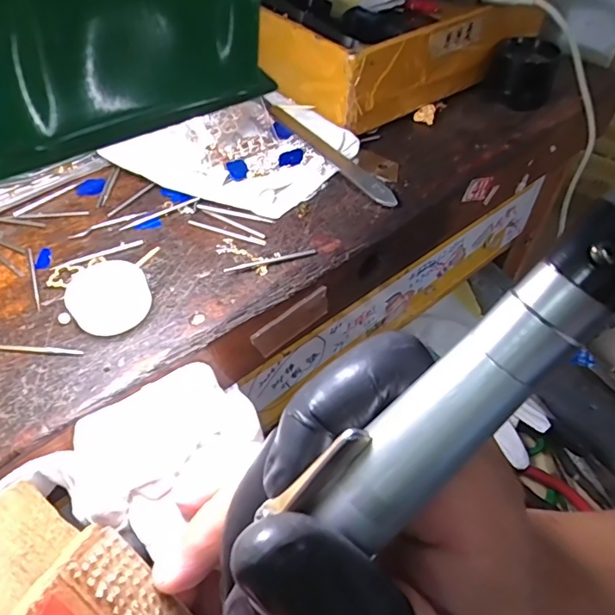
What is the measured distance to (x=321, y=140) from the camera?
0.921 feet

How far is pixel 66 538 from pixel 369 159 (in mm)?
233

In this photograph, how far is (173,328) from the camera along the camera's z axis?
20.6 cm

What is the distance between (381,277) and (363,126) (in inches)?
3.58

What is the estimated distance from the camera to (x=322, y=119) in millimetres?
286

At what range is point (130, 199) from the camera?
0.262 m

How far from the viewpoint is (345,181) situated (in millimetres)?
267

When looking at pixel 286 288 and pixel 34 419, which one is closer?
pixel 34 419

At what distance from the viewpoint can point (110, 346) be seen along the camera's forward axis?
0.201 meters

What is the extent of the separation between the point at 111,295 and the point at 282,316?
7.6 cm

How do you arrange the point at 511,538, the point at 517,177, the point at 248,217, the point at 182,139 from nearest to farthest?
the point at 511,538, the point at 248,217, the point at 182,139, the point at 517,177

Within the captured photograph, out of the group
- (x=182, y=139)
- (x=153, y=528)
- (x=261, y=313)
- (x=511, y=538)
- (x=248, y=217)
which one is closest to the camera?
(x=511, y=538)

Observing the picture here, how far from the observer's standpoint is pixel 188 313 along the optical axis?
211mm

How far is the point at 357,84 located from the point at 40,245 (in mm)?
184

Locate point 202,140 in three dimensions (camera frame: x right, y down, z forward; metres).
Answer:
(-0.060, -0.096, 0.278)

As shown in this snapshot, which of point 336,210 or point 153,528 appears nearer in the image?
point 153,528

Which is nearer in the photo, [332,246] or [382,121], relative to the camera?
[332,246]

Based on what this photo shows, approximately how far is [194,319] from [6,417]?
0.078m

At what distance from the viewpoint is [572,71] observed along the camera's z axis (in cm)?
29.3

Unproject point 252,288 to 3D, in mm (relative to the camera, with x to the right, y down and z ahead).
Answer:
(-25, -9, 220)

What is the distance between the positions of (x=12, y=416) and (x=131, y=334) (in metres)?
0.052

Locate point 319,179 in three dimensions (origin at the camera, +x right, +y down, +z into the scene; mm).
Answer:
(7, -70, 266)

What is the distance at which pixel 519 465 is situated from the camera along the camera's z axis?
39.8cm
